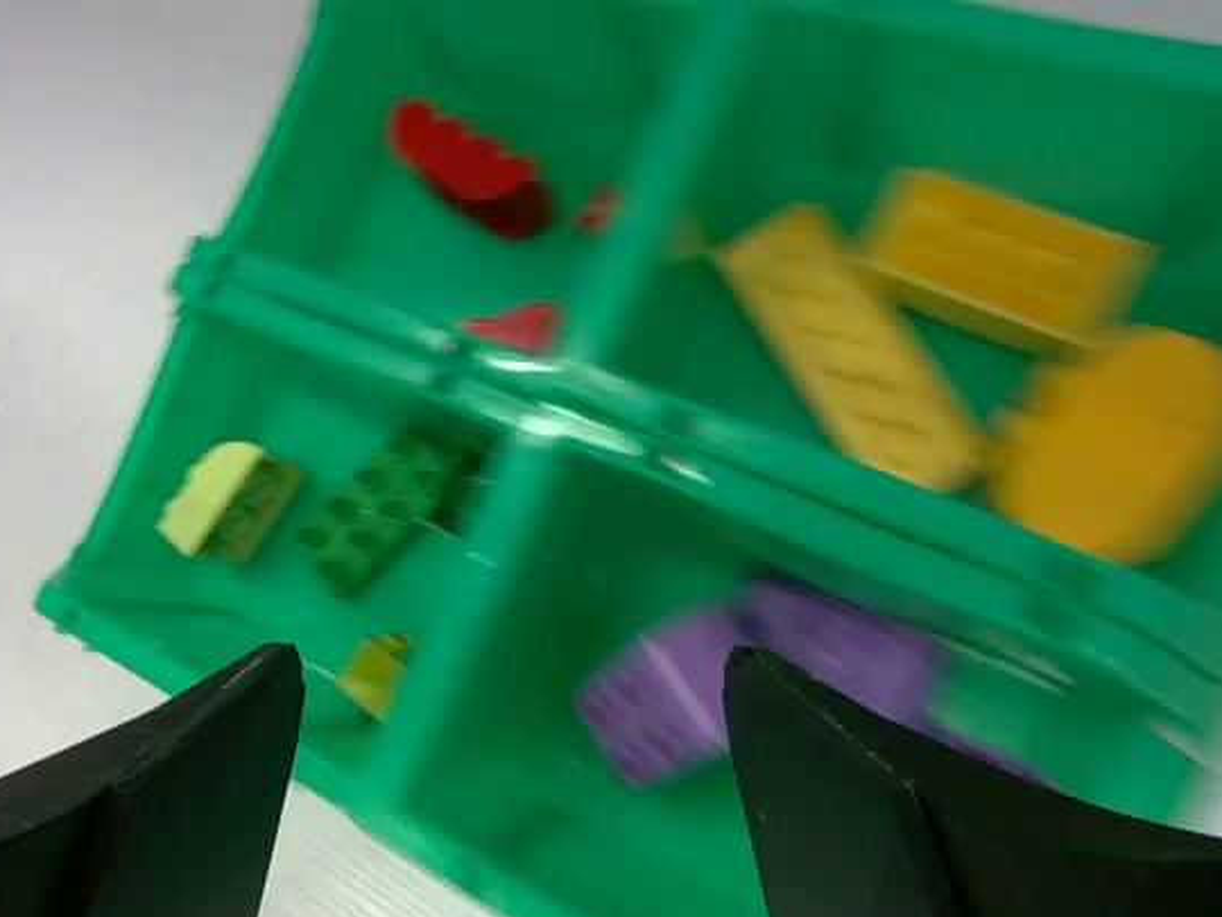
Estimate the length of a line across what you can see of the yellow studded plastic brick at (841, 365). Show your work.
True span: about 3.5 cm
Edge pixels: (803, 393), (903, 323)
Span in pixels = sqrt((903 - 803)^2 + (393 - 323)^2) = 122 px
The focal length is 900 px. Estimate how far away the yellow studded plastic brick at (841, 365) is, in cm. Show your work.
Depth = focal length * true span / span in pixels = 900 * 3.5 / 122 = 25.8 cm
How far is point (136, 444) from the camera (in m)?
0.325
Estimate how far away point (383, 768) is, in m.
0.227
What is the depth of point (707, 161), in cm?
22.6
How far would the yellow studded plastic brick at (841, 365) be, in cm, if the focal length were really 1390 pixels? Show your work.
Depth = focal length * true span / span in pixels = 1390 * 3.5 / 122 = 39.9 cm
